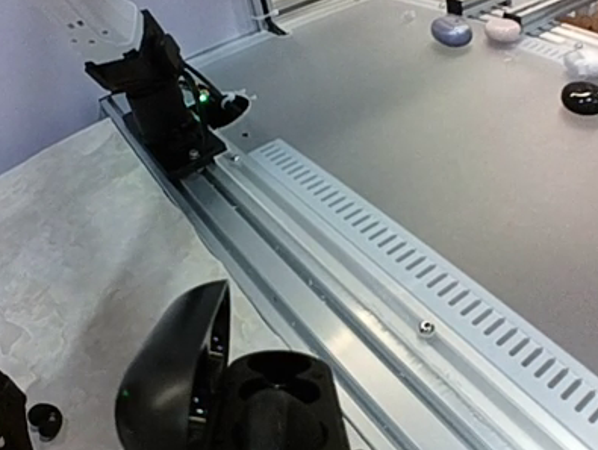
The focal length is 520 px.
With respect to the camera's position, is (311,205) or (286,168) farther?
(286,168)

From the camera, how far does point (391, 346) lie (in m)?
0.318

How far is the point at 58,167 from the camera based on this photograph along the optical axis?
1.957 feet

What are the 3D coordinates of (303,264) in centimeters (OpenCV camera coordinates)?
(0.3, 3.0, 38.9)

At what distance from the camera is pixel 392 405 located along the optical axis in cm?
28.7

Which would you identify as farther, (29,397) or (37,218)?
(37,218)

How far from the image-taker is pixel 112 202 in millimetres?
508

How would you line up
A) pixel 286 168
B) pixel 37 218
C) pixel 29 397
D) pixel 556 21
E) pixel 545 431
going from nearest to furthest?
pixel 545 431, pixel 29 397, pixel 286 168, pixel 37 218, pixel 556 21

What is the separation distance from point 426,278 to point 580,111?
0.871ft

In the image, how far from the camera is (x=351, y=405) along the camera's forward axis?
11.51 inches

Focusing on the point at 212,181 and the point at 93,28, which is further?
the point at 212,181

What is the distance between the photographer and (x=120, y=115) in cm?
66.7

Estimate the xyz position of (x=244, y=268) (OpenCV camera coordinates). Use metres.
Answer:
(-0.042, 0.034, 0.399)

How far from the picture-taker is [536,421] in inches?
10.07

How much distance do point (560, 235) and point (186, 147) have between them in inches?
14.61

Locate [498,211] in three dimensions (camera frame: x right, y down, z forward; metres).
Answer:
(0.158, -0.010, 0.387)

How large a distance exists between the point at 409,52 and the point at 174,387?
24.88 inches

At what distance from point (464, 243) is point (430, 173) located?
0.296ft

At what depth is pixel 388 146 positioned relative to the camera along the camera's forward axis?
48.2 cm

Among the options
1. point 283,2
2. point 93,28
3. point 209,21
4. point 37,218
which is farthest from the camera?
point 283,2

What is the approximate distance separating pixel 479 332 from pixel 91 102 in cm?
63.6

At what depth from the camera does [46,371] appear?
354mm

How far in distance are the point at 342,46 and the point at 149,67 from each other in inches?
12.21
